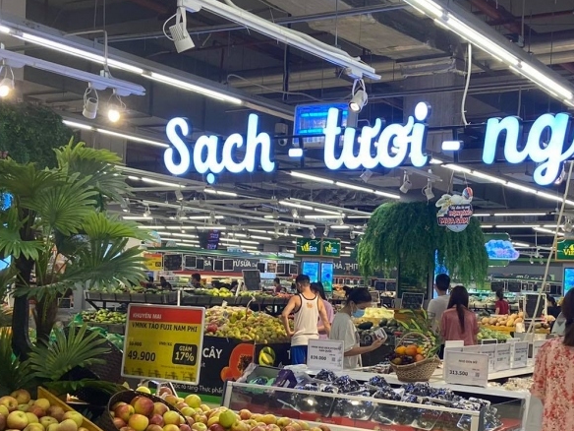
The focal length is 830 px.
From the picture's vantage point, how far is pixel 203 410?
12.9 ft

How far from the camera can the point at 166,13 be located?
44.2ft

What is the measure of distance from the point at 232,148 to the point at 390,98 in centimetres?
649

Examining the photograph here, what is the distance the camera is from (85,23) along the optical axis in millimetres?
14420

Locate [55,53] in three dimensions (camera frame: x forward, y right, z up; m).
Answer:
(14.05, -3.67, 2.55)

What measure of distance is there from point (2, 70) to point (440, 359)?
16.1 feet

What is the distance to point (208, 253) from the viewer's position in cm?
1513

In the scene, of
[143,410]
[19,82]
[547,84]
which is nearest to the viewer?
[143,410]

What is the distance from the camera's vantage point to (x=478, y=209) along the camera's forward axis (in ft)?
75.1

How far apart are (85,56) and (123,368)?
16.7 ft

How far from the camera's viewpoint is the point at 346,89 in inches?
617

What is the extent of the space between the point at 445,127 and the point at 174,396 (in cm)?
976

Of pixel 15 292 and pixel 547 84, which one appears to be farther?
pixel 547 84

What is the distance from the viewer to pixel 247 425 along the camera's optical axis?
12.6 ft

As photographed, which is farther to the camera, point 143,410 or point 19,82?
point 19,82

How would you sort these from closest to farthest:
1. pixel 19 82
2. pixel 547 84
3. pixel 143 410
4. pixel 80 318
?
pixel 143 410
pixel 547 84
pixel 80 318
pixel 19 82

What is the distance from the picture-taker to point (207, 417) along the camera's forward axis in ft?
12.7

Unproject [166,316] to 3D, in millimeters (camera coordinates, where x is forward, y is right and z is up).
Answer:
(3993, -566, -481)

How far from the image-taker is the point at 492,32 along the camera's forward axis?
22.9ft

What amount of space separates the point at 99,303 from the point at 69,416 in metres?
13.9

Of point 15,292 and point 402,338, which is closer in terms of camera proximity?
point 15,292

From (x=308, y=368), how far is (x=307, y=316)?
9.91 feet

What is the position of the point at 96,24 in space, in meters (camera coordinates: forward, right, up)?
(13.99, -3.00, 3.02)
